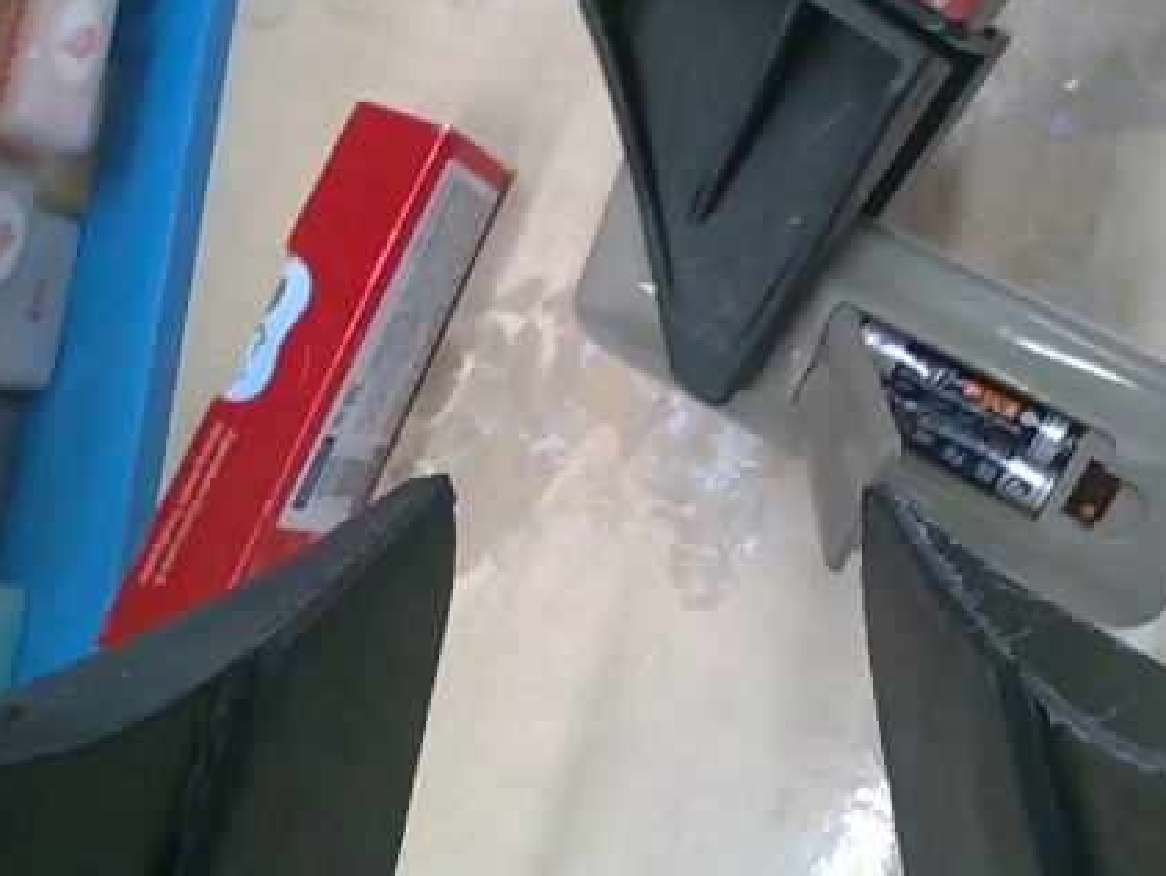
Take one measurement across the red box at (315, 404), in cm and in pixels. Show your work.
Physical size ≈ 5.2 cm
Endpoints: (238, 367), (394, 443)
Size in pixels = √((394 - 238)² + (443 - 367)²) = 174 px
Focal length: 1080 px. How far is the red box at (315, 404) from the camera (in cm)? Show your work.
Distance = focal length × physical size / size in pixels = 1080 × 5.2 / 174 = 32.3 cm
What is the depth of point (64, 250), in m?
0.41
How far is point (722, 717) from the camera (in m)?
0.29
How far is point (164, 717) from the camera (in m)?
0.07
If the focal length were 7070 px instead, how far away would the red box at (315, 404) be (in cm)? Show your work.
Distance = focal length × physical size / size in pixels = 7070 × 5.2 / 174 = 211.3 cm
